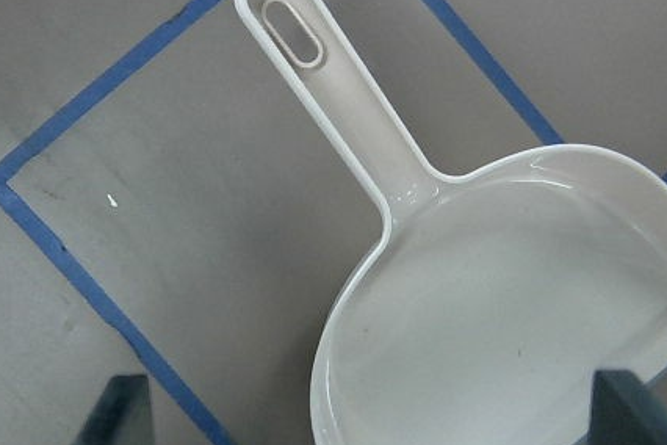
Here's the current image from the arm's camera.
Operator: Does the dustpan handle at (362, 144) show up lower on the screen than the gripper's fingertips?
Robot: Nope.
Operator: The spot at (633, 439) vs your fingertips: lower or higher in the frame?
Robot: Lower.
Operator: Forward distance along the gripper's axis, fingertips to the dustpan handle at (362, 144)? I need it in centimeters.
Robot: About 18 centimeters.
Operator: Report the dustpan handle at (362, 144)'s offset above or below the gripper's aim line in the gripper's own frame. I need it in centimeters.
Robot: Up by 3 centimeters.
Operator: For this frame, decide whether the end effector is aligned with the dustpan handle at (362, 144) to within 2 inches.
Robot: yep
